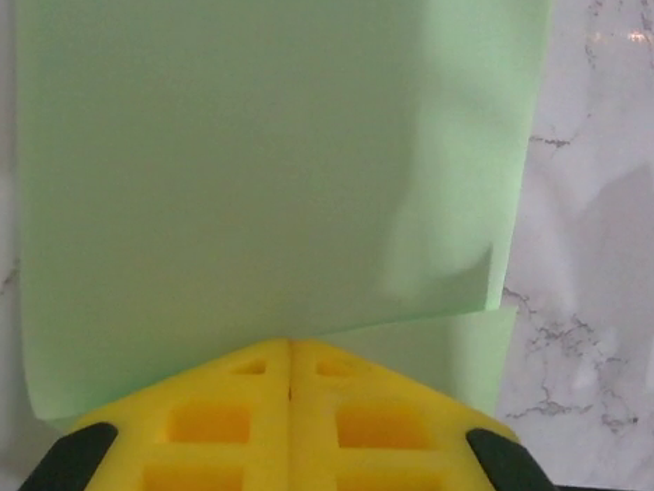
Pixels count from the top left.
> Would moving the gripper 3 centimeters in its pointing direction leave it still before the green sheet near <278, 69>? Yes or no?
No
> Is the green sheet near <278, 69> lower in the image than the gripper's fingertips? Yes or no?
No
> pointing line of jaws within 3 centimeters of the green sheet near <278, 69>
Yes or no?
No
